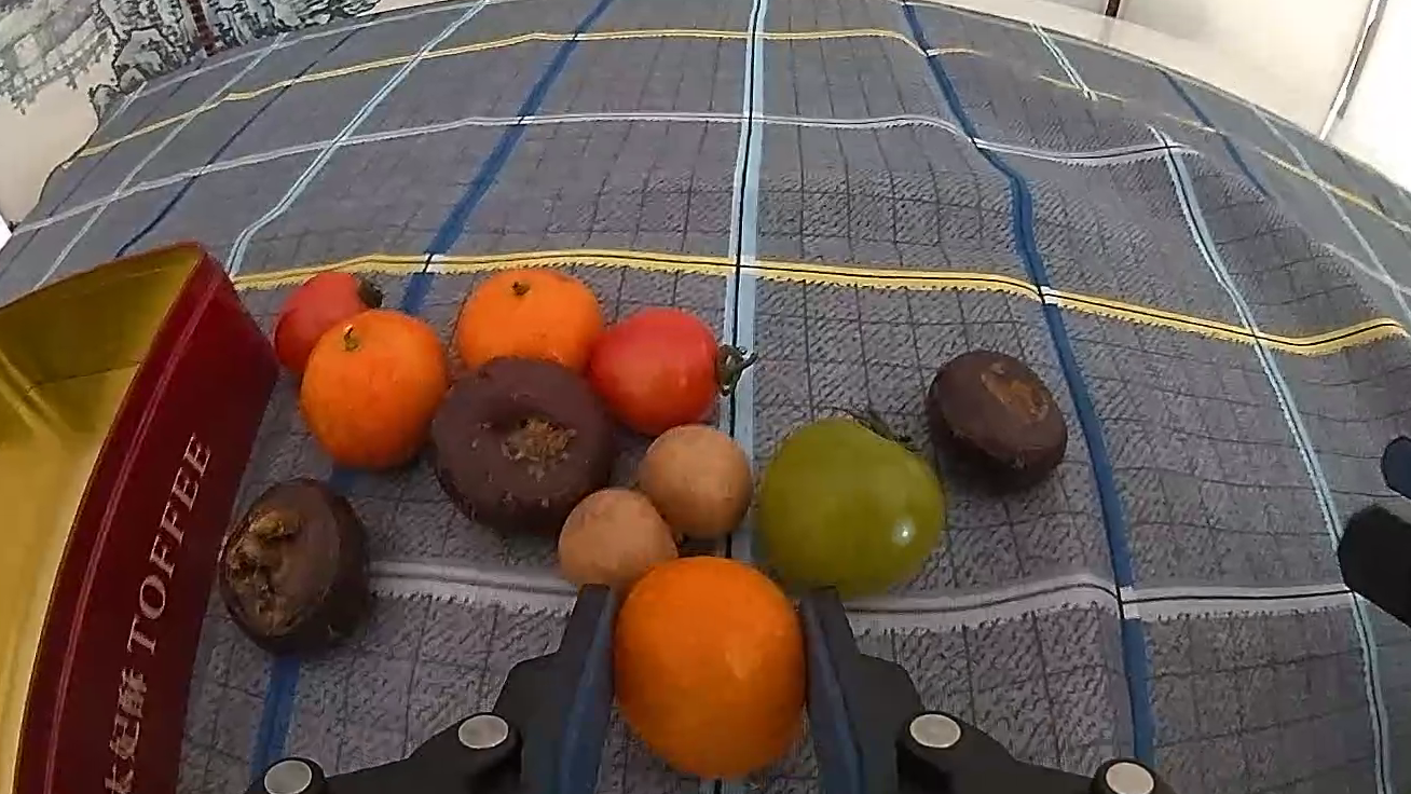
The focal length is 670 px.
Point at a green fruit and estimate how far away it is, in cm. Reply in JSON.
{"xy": [850, 509], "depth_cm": 12.7}
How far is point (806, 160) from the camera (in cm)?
24.6
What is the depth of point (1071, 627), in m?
0.137
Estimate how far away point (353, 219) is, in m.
0.234
